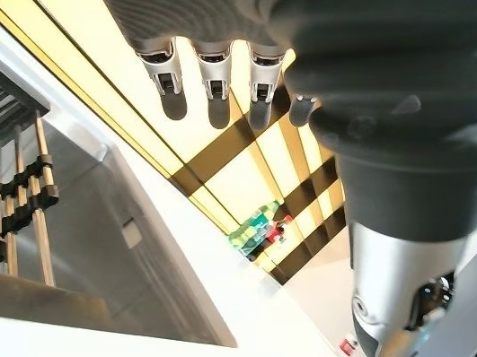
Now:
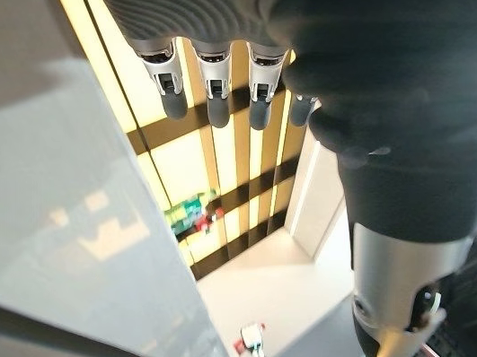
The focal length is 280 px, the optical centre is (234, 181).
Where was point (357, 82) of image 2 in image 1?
on the gripper
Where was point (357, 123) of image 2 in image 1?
on the gripper
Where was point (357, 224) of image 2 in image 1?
on the gripper
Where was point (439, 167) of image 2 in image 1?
on the gripper
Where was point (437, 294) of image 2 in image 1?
on the gripper
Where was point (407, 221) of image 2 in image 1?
on the gripper
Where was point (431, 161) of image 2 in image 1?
on the gripper
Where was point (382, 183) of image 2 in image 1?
on the gripper
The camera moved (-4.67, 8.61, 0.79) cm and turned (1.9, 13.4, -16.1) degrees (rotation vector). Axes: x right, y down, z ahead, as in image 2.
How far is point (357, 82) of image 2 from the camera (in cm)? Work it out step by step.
Match in image 1: it moves with the camera, so can't triangulate
Depth ~ 6.2 cm
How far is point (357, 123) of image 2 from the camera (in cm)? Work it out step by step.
Match in image 1: it moves with the camera, so can't triangulate
Depth ~ 6.8 cm
